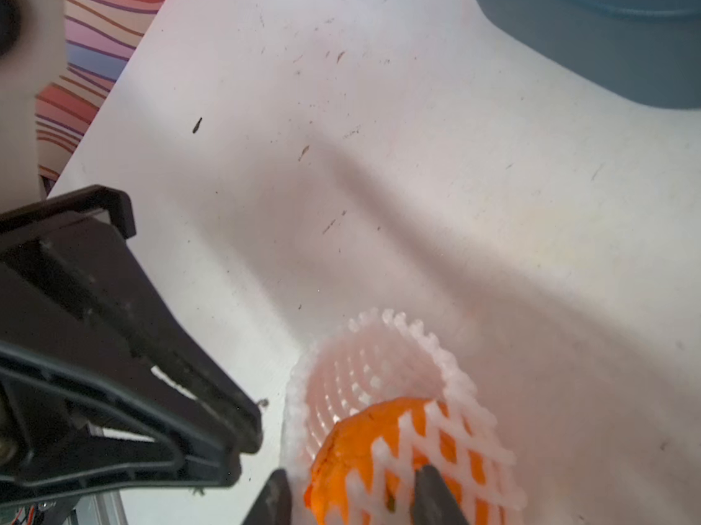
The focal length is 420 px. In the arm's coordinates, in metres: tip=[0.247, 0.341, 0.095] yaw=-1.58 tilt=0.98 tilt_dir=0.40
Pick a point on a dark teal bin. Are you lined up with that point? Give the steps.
Dark teal bin: at (693, 27)
Spot straight below the gripper: (358, 490)
Offset right in the picture ≈ 0.089 m
Offset up in the picture ≈ 0.104 m
Picture right, in the arm's axes = (cos(yaw), sin(yaw)) = (cos(-1.58), sin(-1.58)) = (-0.009, -1.000)
Picture up, in the arm's axes = (-sin(yaw), cos(yaw)) = (1.000, -0.009)
Move = offset right × picture right + offset up × picture up = 0.089 × (-0.009, -1.000) + 0.104 × (1.000, -0.009) = (0.103, -0.090) m
New position = tip + move = (0.247, 0.341) + (0.103, -0.090) = (0.350, 0.251) m
Distance to move = √(0.103² + (-0.090)²) = 0.137 m
Lined up (within 0.02 m)? 0.137 ≥ 0.02, so no
